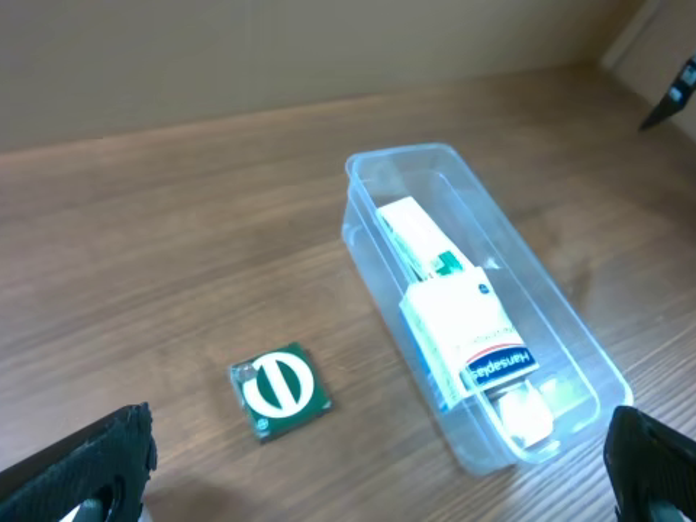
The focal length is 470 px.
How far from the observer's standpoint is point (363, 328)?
1.545 feet

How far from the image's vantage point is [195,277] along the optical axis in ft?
1.555

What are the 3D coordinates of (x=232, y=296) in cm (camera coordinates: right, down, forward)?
(-11.1, 3.5, 46.8)

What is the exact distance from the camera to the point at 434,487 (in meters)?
0.389

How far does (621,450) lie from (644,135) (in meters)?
0.905

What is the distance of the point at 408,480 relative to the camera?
389mm

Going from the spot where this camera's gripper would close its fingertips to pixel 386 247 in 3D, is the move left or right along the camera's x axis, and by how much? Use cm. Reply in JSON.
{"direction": "right", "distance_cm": 3.0}

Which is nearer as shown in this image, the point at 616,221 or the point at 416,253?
the point at 416,253

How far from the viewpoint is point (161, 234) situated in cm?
49.8

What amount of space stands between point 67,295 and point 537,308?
1.418 feet

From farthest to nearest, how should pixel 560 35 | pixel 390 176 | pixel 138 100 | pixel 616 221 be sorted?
pixel 560 35
pixel 616 221
pixel 138 100
pixel 390 176

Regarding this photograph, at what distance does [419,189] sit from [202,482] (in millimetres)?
365

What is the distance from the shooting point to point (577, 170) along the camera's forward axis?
69.6cm

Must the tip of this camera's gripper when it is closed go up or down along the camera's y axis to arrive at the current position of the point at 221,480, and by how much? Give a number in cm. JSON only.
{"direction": "down", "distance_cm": 13.6}

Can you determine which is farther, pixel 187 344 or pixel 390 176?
pixel 390 176

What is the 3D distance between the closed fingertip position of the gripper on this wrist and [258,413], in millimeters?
306

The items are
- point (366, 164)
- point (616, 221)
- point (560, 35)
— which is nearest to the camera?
point (366, 164)

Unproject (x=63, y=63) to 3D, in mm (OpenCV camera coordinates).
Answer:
(-278, -194, 480)

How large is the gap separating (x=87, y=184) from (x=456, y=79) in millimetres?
570

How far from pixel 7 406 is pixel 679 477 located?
0.446 metres

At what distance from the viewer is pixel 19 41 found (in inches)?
17.69

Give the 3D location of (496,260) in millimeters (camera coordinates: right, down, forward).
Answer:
(153, -1, 474)

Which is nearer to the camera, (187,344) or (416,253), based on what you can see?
(187,344)

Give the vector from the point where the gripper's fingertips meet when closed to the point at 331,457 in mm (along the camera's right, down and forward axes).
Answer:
(-19, 129, 296)

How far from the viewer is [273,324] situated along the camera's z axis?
458mm

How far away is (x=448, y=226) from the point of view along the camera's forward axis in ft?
1.766

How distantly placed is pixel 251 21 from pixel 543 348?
18.52 inches
